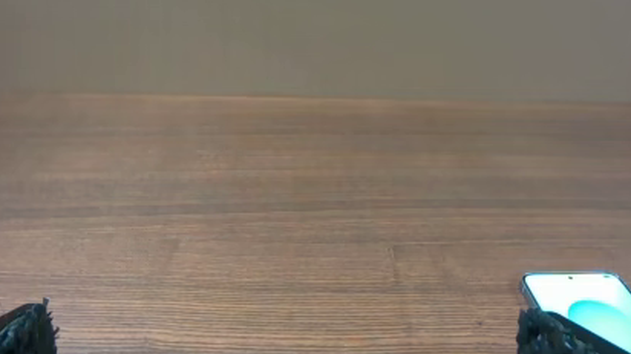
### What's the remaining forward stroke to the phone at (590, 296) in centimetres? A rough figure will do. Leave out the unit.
19

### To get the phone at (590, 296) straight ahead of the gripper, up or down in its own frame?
down

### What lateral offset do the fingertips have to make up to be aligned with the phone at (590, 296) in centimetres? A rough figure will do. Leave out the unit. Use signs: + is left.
-20

